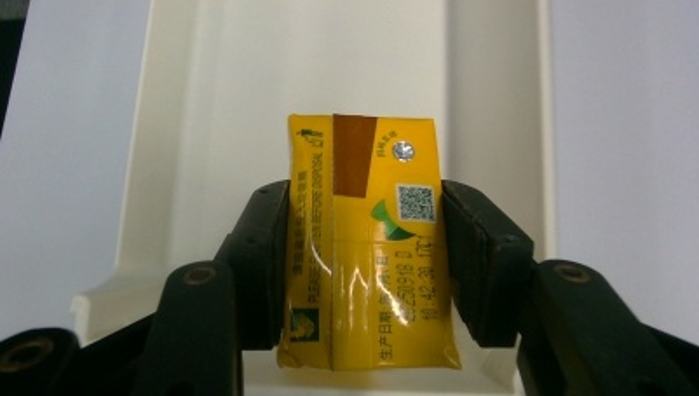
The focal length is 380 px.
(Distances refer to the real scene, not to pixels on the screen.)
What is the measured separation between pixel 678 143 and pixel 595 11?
11.1 centimetres

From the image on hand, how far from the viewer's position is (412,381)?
0.505ft

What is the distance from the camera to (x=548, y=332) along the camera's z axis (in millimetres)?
63

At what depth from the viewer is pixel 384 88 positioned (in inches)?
10.00

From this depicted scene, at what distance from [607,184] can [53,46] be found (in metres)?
0.379

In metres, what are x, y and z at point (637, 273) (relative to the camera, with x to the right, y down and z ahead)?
(0.185, 0.048, 0.245)

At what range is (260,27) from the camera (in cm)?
25.6

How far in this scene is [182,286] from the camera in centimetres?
6.5

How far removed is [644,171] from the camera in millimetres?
257

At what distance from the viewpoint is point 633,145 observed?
26.0 cm

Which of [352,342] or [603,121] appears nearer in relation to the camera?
[352,342]

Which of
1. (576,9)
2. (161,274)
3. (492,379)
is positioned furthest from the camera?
(576,9)

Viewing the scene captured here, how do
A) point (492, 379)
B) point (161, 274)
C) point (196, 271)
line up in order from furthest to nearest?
point (161, 274) > point (492, 379) > point (196, 271)

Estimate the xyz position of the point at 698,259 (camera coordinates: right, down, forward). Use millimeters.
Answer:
(227, 40, 249)

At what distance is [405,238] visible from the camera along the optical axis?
93mm

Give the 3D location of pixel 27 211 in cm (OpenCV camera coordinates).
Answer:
(-19.7, 0.9, 22.6)

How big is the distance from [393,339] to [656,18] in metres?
0.331

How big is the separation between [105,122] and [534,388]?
268 mm

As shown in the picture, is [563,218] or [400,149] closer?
[400,149]

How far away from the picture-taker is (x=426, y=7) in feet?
0.875

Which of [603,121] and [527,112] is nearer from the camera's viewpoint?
[527,112]

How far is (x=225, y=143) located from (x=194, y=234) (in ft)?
0.197

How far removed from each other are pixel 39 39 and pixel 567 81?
35.9 cm
